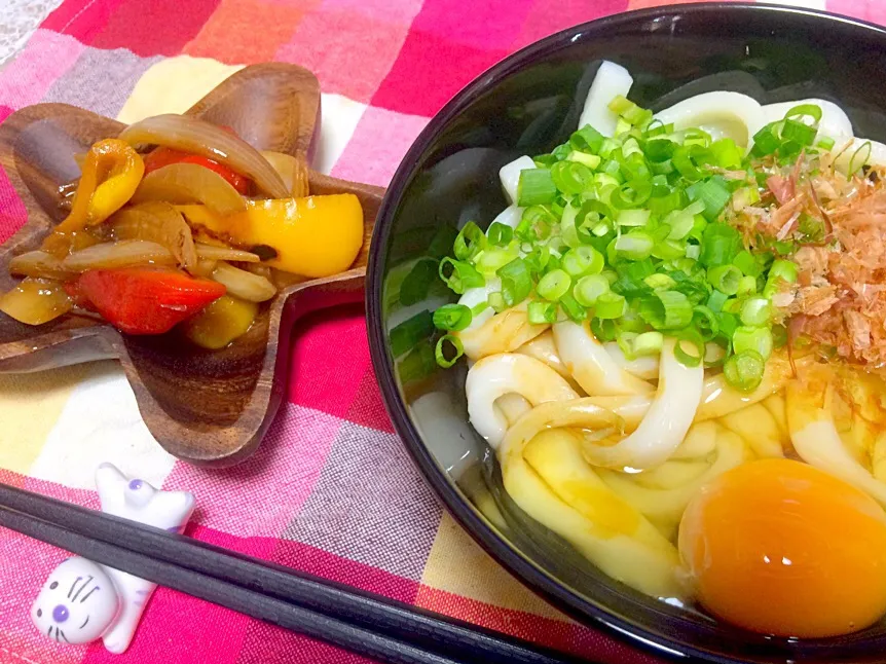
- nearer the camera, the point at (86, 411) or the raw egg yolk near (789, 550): the raw egg yolk near (789, 550)
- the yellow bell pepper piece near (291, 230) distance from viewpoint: 25.1 centimetres
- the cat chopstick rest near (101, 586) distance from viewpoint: 21.9 centimetres
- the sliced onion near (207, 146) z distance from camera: 25.6 centimetres
